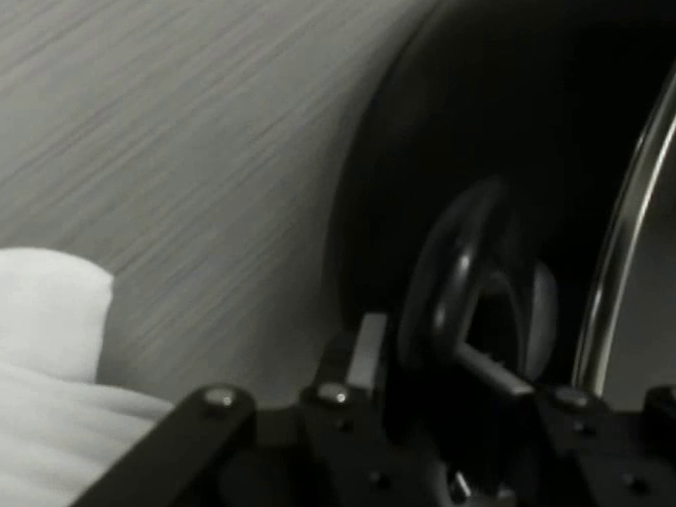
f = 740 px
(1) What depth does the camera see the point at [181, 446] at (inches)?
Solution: 4.4 in
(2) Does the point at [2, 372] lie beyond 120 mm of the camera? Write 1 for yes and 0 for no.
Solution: 1
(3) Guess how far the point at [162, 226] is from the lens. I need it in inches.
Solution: 8.9 in
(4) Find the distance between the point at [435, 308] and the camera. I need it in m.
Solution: 0.150 m
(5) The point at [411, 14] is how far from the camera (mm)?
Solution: 278 mm
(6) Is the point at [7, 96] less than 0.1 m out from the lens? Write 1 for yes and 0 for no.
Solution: 0
